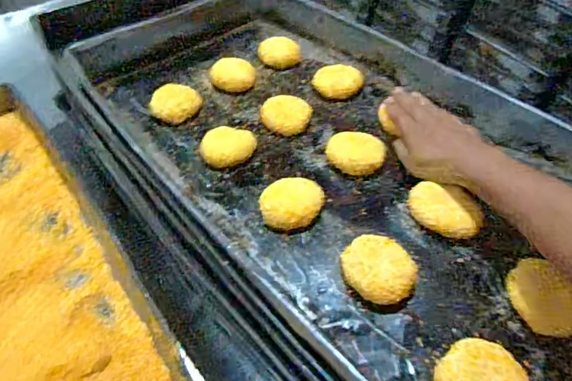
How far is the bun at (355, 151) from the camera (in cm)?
54.1
